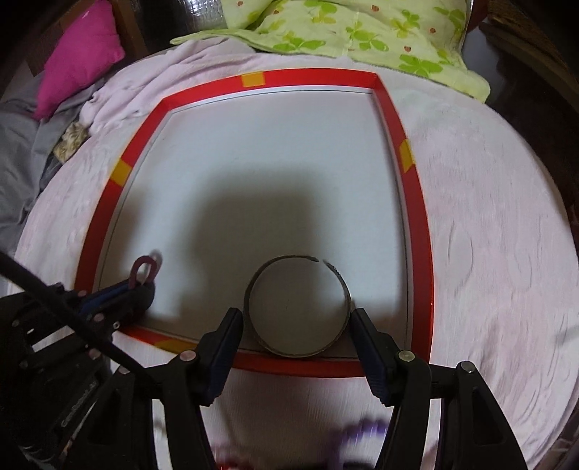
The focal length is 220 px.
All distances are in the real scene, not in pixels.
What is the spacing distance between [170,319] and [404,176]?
19.3 centimetres

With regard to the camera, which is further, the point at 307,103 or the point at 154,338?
the point at 307,103

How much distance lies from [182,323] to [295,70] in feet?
0.902

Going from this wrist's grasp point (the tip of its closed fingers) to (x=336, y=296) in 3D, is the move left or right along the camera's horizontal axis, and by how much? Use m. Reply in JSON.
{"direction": "right", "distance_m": 0.024}

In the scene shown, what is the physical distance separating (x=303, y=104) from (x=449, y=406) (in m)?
0.263

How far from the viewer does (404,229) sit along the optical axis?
0.137 meters

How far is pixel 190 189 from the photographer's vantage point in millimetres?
163

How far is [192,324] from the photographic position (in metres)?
0.125

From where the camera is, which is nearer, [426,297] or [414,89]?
[426,297]

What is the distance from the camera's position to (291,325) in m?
0.121

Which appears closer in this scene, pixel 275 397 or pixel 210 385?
pixel 210 385

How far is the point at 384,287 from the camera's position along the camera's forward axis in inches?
4.95

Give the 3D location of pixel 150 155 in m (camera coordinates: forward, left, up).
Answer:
(0.192, 0.159, 0.111)

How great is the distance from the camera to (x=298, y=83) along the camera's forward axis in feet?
0.682

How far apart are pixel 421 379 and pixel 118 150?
39.4 cm

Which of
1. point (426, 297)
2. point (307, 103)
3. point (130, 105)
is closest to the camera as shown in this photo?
point (426, 297)

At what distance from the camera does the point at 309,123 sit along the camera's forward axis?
18.1cm

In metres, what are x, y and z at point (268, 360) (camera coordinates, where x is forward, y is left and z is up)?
(0.111, 0.014, -0.058)

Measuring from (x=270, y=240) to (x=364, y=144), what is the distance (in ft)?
0.390

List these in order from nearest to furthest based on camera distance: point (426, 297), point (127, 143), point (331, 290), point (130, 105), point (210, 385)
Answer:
1. point (210, 385)
2. point (426, 297)
3. point (331, 290)
4. point (127, 143)
5. point (130, 105)

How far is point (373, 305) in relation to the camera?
12.3 centimetres

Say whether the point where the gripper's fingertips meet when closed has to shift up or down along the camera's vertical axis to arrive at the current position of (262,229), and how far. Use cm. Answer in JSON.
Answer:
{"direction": "up", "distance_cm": 5.3}

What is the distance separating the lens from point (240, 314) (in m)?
0.115

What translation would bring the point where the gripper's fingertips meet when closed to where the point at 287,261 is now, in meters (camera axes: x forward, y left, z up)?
(0.005, 0.005, 0.032)

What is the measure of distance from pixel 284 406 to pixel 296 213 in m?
0.121

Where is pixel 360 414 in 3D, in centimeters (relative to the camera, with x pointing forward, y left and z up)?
(10.0, -3.9, -9.3)

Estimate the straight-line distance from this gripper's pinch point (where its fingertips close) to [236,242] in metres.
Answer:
0.060
